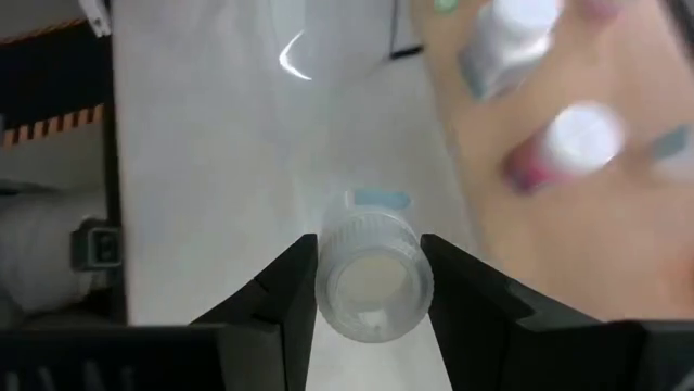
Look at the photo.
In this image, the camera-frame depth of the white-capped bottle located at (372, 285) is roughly nine centimetres.
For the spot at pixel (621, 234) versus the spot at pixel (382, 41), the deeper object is the spot at pixel (382, 41).
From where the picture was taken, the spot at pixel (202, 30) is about fifty centimetres away.
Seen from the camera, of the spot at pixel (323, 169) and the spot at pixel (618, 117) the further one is the spot at pixel (323, 169).
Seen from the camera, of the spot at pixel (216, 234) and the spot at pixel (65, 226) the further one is the spot at pixel (65, 226).
